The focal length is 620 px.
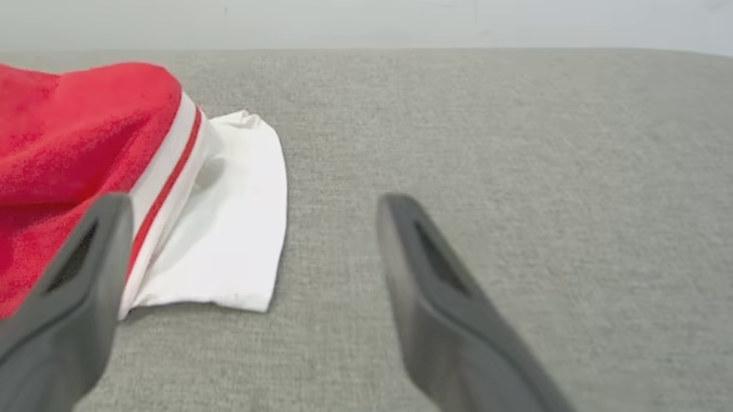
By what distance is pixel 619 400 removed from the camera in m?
0.205

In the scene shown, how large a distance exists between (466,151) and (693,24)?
1.421ft

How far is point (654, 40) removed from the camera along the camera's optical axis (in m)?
0.631

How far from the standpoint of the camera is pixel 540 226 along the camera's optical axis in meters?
0.267

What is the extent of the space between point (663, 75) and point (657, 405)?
10.44 inches

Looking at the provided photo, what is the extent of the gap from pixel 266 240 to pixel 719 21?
1.865ft

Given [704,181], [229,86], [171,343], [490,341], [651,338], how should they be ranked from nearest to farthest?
[490,341] < [171,343] < [651,338] < [704,181] < [229,86]

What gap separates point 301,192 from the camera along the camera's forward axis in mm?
267

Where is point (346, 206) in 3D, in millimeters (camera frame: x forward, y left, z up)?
(262, 9, 0)

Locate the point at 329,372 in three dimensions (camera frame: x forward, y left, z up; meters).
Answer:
(0.197, 0.012, -0.053)

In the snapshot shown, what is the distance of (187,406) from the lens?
181 mm

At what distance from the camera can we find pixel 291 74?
1.236 ft

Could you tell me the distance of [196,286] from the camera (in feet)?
0.699

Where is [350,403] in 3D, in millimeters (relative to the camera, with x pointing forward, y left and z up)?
(190, 5, -60)

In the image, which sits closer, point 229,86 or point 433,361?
point 433,361

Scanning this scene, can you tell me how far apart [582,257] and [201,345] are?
149 mm

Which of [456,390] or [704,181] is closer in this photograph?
[456,390]

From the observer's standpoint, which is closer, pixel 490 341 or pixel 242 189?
pixel 490 341

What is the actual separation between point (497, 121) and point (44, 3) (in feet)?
1.490

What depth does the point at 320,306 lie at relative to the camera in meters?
0.218

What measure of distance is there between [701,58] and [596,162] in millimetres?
212

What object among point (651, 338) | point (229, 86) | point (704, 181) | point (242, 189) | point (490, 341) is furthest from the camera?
point (229, 86)

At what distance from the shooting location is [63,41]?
22.08 inches
